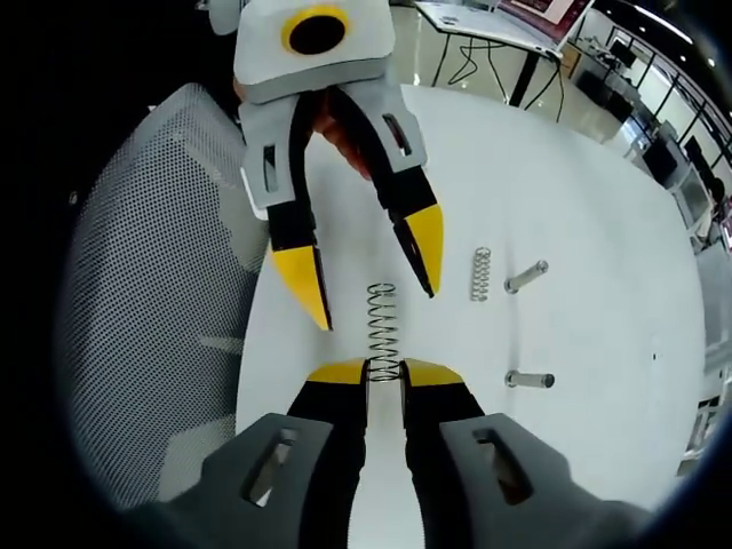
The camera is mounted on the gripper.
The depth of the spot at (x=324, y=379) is 3.6 in.
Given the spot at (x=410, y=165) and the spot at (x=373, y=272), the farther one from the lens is the spot at (x=373, y=272).
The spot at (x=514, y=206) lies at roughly 10.6 in from the camera.
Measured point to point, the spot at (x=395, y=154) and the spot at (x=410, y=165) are 0.4 in apart.
